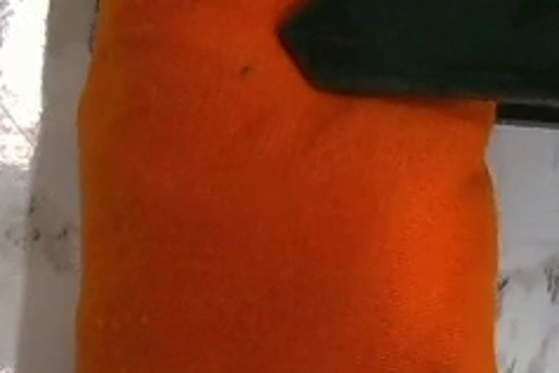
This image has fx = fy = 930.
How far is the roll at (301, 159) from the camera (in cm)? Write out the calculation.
True size ≈ 6.8 cm
Edge pixels: (79, 136), (492, 180)
Apparent size = √((492 - 79)² + (180 - 136)²) = 415 px
Depth = focal length · true size / apparent size = 930 · 6.8 / 415 = 15.2 cm
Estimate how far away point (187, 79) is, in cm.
14.4
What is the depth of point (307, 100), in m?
0.14
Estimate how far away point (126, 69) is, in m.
0.15
